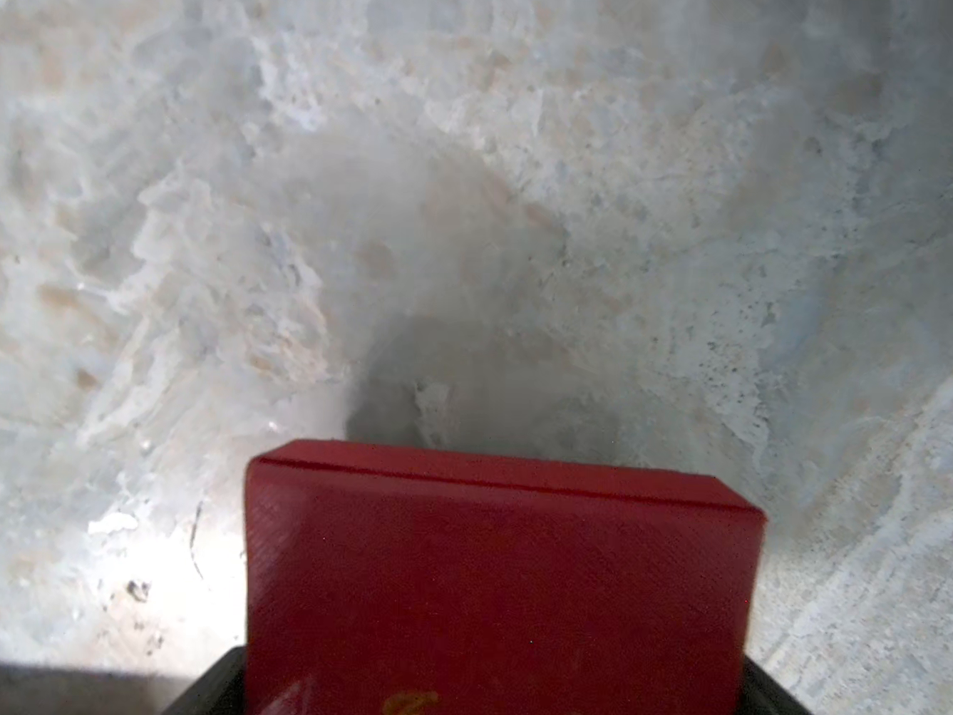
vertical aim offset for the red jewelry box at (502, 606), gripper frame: 27 mm up
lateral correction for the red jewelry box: 4 mm right
